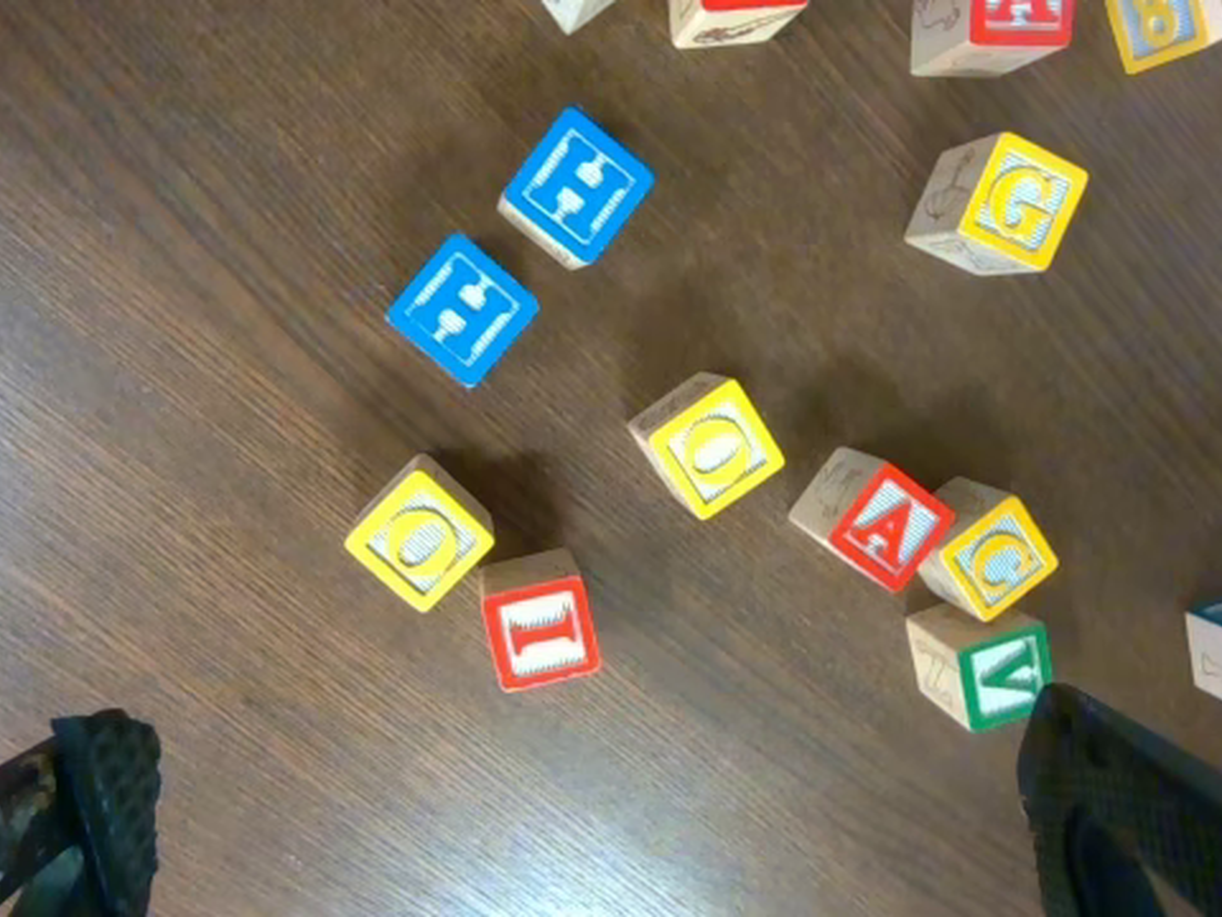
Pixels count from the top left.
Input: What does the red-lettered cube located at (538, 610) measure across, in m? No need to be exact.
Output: The red-lettered cube located at (538, 610): about 0.03m.
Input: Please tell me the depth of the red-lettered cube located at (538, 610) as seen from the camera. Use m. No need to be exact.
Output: About 0.24m.
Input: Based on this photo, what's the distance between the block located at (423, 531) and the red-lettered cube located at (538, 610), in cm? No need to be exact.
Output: It comes to 4cm.
